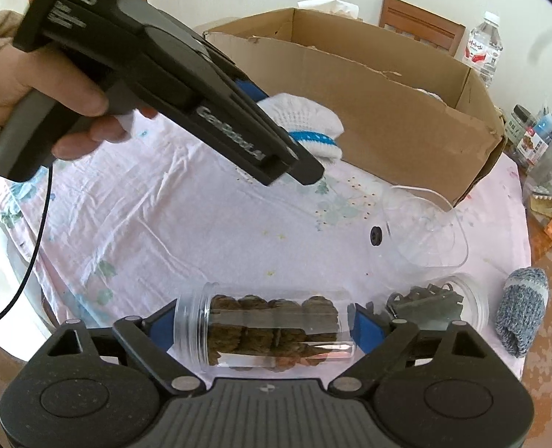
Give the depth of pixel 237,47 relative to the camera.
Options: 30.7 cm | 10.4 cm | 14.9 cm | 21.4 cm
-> 21.4 cm
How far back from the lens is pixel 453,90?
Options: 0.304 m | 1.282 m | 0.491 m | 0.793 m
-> 0.304 m
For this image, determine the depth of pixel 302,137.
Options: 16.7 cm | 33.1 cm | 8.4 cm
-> 16.7 cm
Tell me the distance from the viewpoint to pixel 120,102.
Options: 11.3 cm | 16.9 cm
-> 11.3 cm
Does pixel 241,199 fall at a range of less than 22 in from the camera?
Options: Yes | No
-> Yes
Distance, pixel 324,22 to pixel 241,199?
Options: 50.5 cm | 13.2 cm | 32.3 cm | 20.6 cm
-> 32.3 cm
